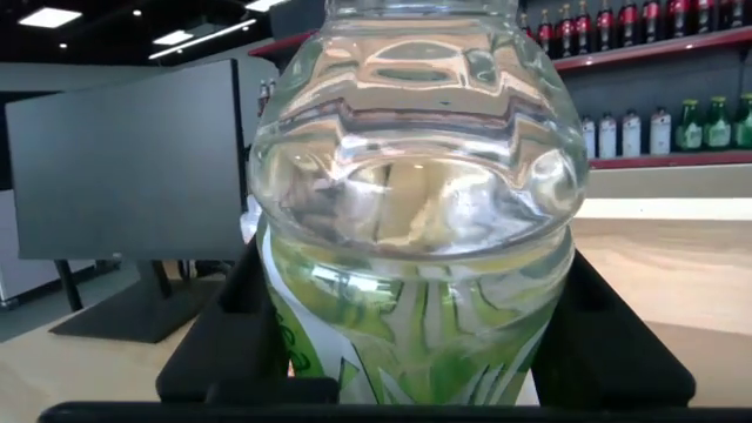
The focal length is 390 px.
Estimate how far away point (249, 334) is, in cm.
7.8
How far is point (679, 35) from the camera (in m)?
1.470
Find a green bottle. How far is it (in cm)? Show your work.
Position in the image: (717, 136)
Endpoints: (717, 96), (717, 149)
Size in pixels = 149 - 96 = 53 px
Physical size ≈ 21.5 cm
Depth = focal length × physical size / size in pixels = 390 × 21.5 / 53 = 158.2 cm
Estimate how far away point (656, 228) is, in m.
0.432
